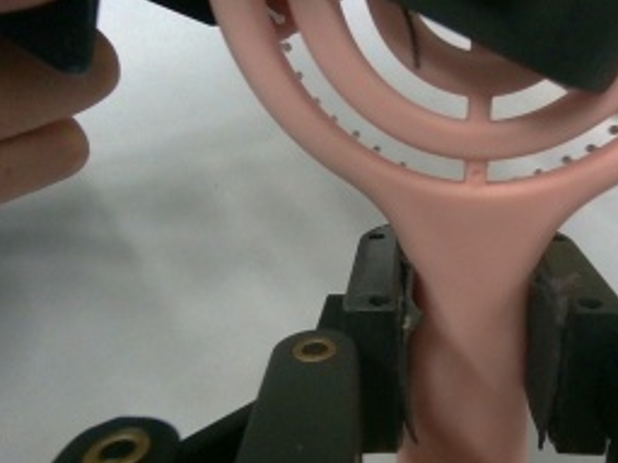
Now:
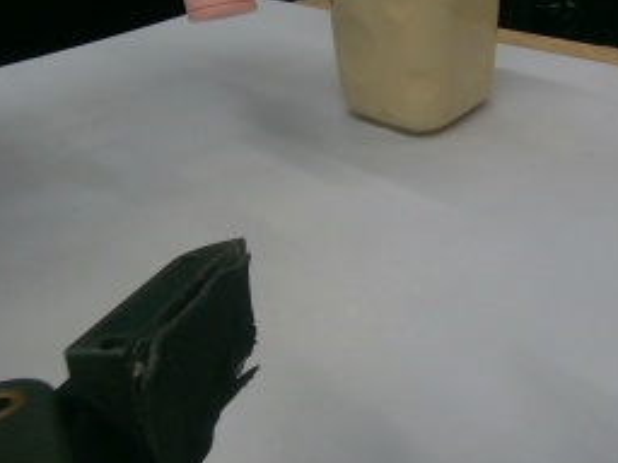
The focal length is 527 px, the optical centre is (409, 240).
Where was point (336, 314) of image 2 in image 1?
hidden
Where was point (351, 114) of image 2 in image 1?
hidden
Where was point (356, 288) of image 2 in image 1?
hidden
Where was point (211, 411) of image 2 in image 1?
on the gripper
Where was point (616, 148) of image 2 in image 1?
out of view
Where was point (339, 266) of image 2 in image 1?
hidden
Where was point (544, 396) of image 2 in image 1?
out of view
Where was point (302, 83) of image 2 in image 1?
out of view
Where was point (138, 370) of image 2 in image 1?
on the gripper
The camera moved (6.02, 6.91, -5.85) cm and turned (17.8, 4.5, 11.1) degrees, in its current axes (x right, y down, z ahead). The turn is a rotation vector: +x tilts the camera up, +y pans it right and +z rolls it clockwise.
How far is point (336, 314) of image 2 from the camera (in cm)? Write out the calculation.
In image 1: hidden, so can't triangulate
Estimated depth ≈ 21.2 cm
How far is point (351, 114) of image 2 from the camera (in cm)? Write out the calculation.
In image 1: hidden, so can't triangulate
Estimated depth ≈ 35.8 cm
